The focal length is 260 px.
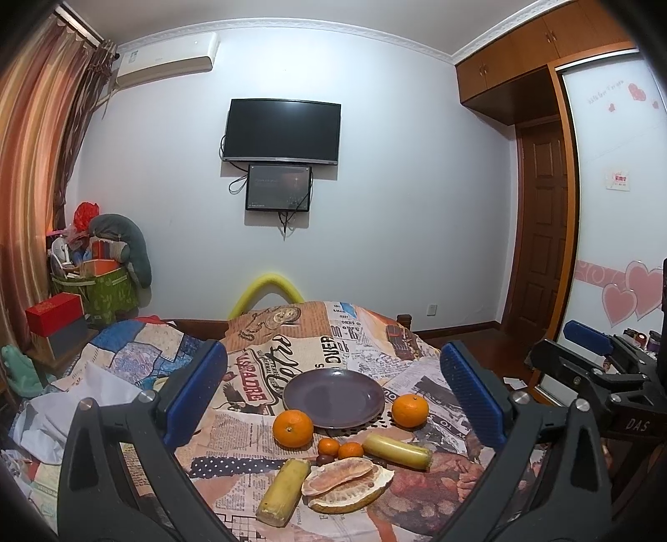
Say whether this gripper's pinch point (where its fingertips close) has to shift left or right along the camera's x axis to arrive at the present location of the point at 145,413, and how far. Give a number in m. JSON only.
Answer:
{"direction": "left", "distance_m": 0.057}

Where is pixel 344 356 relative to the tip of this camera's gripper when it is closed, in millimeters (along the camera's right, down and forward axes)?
(25, 201, 531)

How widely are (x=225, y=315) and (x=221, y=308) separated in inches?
2.16

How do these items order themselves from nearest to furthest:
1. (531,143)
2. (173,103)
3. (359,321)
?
(359,321), (173,103), (531,143)

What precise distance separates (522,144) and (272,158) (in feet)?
7.25

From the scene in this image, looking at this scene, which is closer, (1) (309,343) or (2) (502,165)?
(1) (309,343)

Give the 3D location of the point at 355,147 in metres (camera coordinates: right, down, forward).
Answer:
(0.140, -0.822, 1.603)

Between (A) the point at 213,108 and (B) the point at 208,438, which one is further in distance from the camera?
(A) the point at 213,108

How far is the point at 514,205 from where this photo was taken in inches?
76.27

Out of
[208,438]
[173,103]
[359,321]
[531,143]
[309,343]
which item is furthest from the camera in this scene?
[531,143]

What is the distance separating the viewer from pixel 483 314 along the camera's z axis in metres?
2.16

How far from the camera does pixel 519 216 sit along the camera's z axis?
6.175ft

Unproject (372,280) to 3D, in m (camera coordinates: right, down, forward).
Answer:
(0.269, 0.084, 1.817)

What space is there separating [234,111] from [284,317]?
4.404 feet

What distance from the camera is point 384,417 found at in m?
0.41

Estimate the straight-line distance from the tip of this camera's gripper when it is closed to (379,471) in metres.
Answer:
0.28

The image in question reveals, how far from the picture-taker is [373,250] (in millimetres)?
1772

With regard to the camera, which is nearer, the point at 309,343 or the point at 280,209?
the point at 309,343

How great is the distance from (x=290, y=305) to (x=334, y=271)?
858 millimetres

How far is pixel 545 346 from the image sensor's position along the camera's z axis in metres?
0.11

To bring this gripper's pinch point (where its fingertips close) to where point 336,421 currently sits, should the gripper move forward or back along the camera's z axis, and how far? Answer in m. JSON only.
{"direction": "forward", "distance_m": 0.259}

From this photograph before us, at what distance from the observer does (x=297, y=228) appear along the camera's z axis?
163.3cm

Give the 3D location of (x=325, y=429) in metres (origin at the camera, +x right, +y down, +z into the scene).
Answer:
(-0.015, 0.274, 0.377)

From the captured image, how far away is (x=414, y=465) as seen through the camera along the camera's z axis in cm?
27.3

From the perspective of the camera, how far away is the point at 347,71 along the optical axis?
1467 millimetres

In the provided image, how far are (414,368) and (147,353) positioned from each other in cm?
93.5

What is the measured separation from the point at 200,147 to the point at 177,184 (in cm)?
29.0
